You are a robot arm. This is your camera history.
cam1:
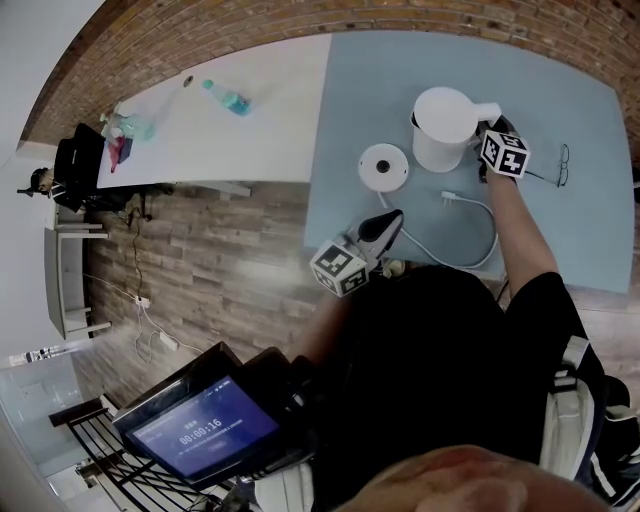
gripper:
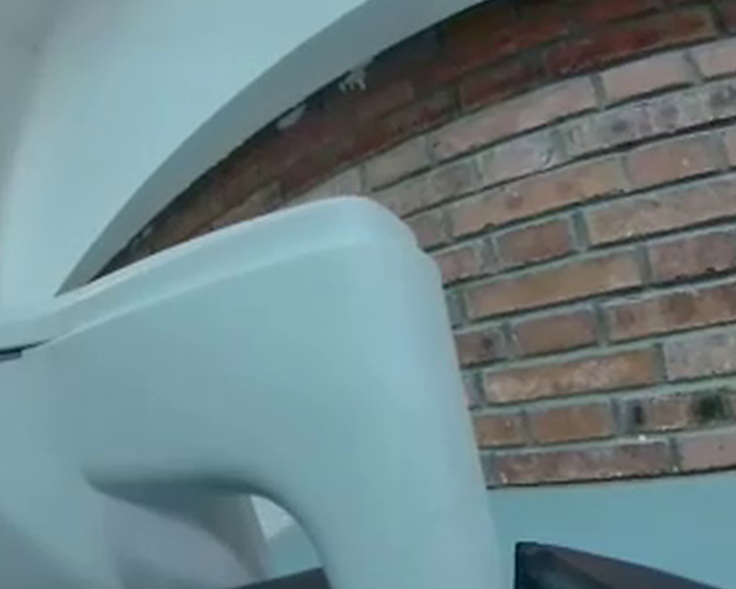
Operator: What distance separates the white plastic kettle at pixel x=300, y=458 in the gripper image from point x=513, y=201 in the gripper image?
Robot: 499mm
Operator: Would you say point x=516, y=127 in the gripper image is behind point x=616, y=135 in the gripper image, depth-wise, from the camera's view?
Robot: yes
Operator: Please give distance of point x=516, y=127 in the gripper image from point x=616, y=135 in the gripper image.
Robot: 131mm
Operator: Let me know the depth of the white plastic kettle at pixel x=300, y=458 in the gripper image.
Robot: 58mm
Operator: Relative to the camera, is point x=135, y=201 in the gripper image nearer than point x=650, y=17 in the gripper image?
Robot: no
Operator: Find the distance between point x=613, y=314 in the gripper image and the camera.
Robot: 410mm
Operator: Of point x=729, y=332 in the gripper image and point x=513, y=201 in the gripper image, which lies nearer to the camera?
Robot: point x=729, y=332 in the gripper image
